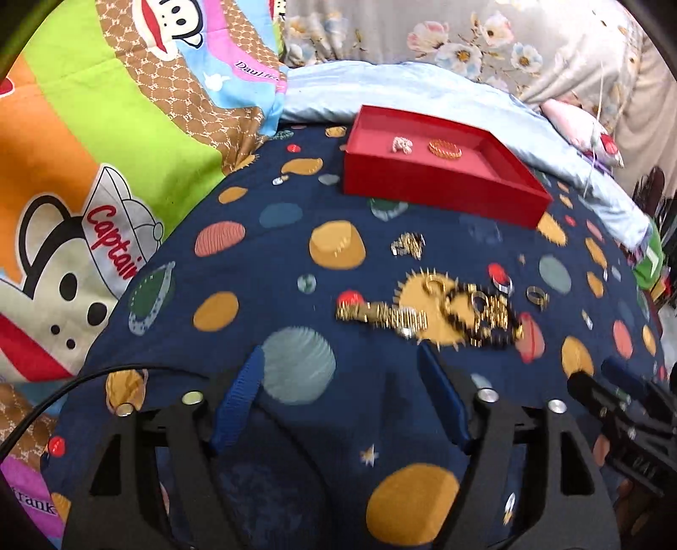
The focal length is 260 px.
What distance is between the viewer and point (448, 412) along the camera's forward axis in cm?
7.6

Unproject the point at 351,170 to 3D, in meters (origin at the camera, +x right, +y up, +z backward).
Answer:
(0.013, 0.102, -0.239)

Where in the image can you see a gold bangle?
(444, 149)

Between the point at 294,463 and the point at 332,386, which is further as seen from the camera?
the point at 332,386

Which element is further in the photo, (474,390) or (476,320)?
(476,320)

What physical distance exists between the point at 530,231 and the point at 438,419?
0.248m

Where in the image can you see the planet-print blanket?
(262, 262)

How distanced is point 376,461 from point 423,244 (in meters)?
0.174

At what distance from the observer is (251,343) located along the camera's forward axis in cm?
15.3

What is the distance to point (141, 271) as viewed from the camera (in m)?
0.183

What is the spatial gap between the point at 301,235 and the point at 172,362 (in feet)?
0.471

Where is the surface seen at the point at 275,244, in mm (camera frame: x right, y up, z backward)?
(-52, 25, -211)

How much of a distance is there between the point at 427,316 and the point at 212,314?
0.490 feet

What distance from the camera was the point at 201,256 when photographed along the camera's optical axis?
0.200m

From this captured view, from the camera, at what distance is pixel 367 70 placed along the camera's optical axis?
0.775 metres

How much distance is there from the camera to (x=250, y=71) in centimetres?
42.0

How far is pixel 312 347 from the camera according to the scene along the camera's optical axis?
155 mm

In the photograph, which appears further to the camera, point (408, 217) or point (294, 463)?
point (408, 217)

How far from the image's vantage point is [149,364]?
13.1cm
